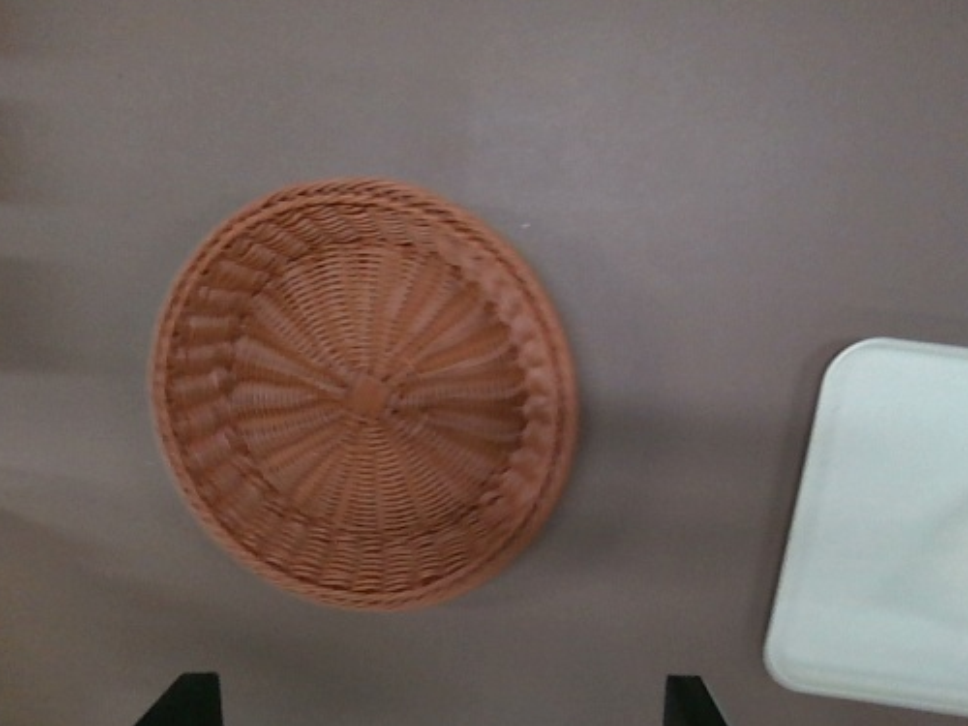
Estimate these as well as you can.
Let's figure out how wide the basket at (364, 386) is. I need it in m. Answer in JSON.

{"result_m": 0.291}

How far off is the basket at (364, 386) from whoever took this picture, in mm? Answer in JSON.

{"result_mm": 541}

